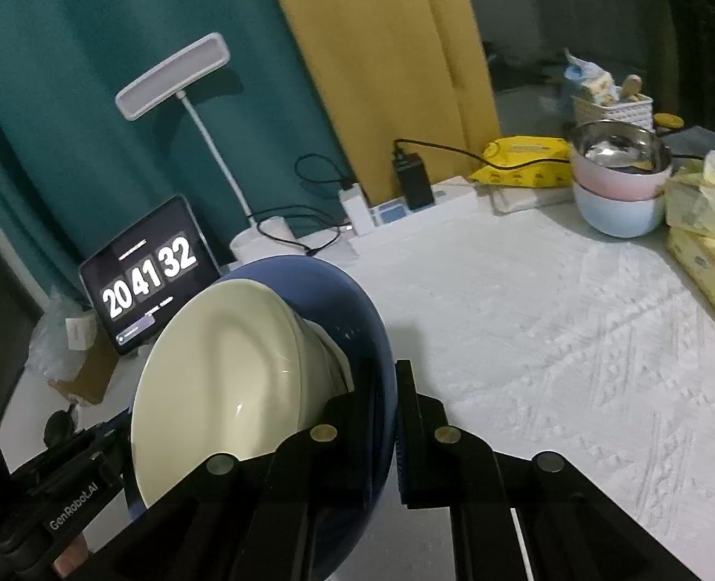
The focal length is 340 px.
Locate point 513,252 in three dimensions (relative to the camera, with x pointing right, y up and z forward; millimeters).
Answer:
(173, 42, 343)

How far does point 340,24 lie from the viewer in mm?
299

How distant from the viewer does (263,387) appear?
16.9 centimetres

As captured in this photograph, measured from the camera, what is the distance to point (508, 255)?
34.3 cm

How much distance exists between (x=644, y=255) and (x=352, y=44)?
0.408 m

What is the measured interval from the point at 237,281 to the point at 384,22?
1.158 feet

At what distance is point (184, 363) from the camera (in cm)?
16.5

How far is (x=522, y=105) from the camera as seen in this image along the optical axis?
0.590m

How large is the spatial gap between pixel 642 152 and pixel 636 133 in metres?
0.024

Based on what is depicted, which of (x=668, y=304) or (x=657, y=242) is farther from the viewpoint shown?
(x=657, y=242)

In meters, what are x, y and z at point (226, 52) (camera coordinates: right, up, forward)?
(-0.159, 0.275, 0.297)

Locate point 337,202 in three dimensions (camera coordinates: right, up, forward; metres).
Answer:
(-0.032, 0.138, 0.513)

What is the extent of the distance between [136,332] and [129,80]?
1.304 ft

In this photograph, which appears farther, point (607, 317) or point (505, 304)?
point (505, 304)

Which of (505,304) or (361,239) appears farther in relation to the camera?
(361,239)

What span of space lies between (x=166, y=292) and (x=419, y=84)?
47.6cm

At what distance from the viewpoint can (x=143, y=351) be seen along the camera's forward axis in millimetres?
459

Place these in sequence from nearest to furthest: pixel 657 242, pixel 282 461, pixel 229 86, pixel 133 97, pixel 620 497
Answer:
pixel 282 461, pixel 620 497, pixel 657 242, pixel 133 97, pixel 229 86

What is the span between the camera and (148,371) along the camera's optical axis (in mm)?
154

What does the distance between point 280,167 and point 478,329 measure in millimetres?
354

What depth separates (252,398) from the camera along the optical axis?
171 millimetres

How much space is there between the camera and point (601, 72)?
0.279m

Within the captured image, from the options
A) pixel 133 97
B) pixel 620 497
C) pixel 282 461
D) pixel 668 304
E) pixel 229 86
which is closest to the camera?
pixel 282 461
